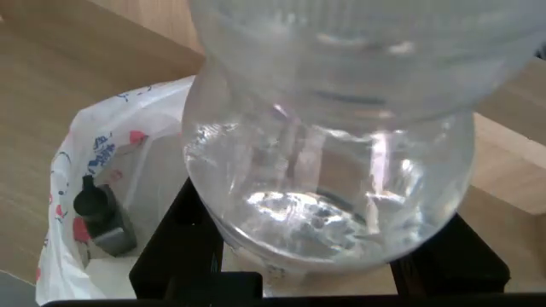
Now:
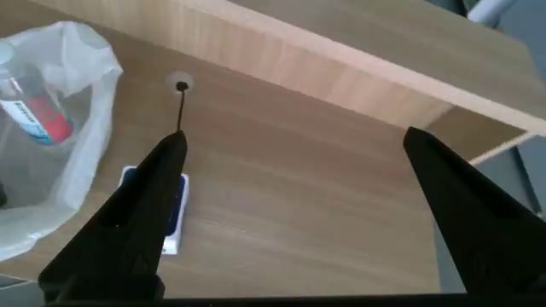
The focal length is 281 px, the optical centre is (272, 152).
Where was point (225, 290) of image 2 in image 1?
out of view
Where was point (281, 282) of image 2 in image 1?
out of view
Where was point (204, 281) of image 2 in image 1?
out of view
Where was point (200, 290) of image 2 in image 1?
out of view
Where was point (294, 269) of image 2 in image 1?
out of view
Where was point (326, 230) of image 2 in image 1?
out of view
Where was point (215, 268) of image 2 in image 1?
out of view
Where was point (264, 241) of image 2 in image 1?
out of view
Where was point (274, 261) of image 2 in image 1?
out of view
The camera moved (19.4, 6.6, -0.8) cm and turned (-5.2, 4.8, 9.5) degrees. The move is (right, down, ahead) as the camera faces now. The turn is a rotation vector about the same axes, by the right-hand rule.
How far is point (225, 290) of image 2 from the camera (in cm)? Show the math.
In image 1: out of view, so can't triangulate
Depth: about 40.7 cm
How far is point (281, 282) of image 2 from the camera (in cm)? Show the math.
In image 1: out of view, so can't triangulate
Depth: about 43.5 cm
